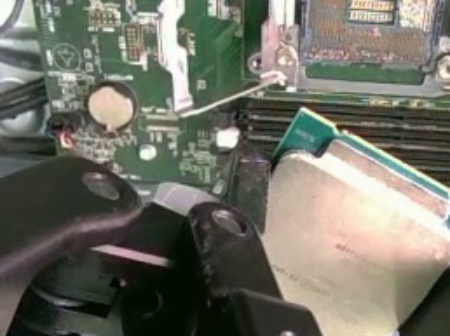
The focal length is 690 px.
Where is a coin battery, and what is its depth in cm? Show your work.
Pixel: (110, 105)
Endpoints: (93, 87), (130, 124)
Size in pixels = sqrt((130 - 93)^2 + (124 - 87)^2) = 52 px
Actual size ≈ 2.2 cm
Depth = focal length * actual size / size in pixels = 690 * 2.2 / 52 = 29.2 cm
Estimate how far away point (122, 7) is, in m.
0.291
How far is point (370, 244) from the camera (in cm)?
14.1
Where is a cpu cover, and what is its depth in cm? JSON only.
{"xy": [217, 23], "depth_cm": 29.4}
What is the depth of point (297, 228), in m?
0.140
